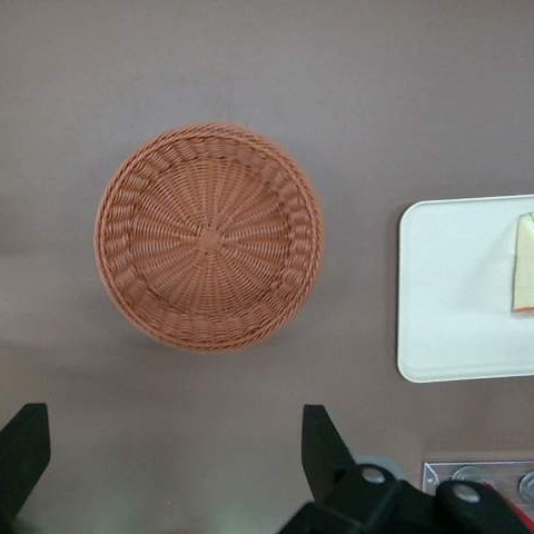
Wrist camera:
Projected onto the approach axis, the distance from the fingertips to the basket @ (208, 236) comes to seventeen inches.
Seen from the hand camera, aiming at the basket calls for a shift up.
Compared with the jaws, the basket is off to the right.
